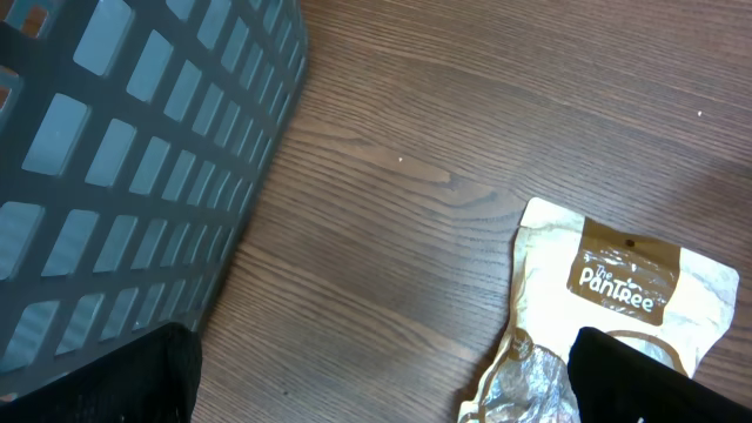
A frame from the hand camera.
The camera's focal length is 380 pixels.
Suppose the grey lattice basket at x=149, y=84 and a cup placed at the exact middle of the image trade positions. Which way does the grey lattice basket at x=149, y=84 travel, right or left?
right

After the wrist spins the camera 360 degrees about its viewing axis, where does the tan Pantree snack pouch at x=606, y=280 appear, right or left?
right

